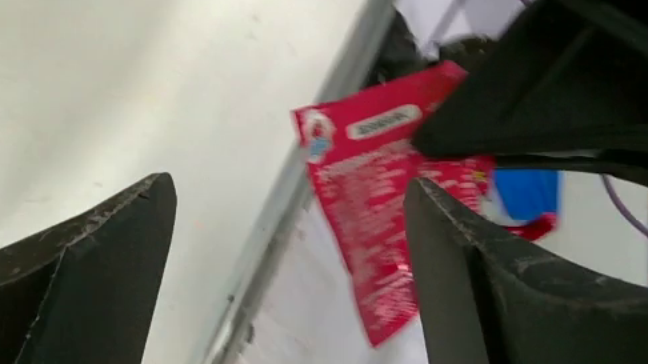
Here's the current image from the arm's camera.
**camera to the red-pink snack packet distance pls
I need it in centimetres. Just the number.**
20.8

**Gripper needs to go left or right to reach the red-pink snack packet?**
right

